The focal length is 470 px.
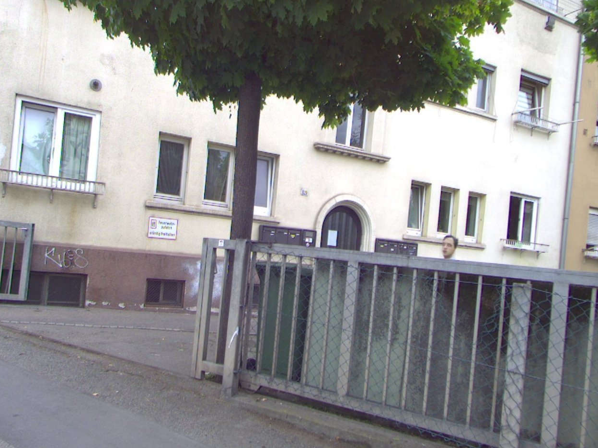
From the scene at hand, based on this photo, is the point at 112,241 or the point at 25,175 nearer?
the point at 25,175

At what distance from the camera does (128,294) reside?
750 centimetres

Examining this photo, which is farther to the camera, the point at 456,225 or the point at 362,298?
the point at 456,225

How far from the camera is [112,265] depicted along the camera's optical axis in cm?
741

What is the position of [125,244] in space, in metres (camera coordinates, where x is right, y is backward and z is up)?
(-2.85, -7.59, -0.33)

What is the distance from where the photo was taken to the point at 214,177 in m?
8.89

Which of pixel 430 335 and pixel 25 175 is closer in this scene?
pixel 430 335

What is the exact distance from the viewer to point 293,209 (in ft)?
29.7

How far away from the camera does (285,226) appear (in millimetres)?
8982

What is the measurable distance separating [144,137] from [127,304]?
2.67m

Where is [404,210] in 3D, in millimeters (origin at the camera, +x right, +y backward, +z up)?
(2255, -10352, 264)

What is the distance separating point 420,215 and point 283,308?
770 cm

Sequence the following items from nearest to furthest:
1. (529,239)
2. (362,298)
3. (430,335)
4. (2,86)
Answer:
1. (430,335)
2. (362,298)
3. (2,86)
4. (529,239)

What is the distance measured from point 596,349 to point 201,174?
21.5 feet

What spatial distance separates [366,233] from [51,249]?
5.96m

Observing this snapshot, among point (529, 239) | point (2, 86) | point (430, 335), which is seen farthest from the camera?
point (529, 239)

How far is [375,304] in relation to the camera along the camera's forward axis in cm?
343

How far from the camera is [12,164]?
270 inches

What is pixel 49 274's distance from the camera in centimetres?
712

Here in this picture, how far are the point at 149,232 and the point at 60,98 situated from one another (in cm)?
239

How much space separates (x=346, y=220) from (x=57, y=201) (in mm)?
6336

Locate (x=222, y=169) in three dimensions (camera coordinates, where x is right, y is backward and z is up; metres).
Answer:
(-1.47, -8.94, 0.99)

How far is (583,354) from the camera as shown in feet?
9.62
